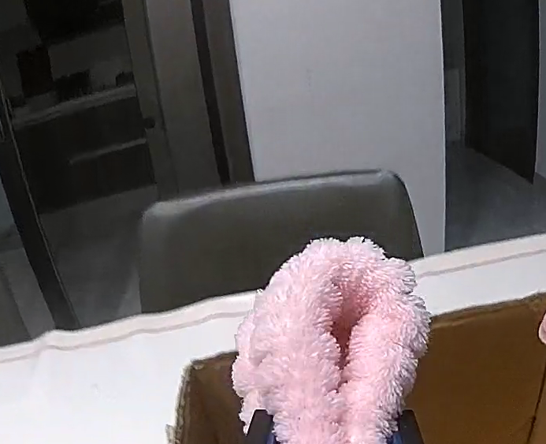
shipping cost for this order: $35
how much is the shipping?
$35
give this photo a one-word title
fluffy
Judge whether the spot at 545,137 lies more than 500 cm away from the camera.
No
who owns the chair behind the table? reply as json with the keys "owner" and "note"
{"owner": null, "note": "can't tell who owns the chair from a photo"}
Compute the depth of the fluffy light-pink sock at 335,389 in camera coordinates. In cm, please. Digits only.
9
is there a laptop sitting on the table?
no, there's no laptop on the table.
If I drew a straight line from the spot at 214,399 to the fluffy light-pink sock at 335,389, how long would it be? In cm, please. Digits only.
18
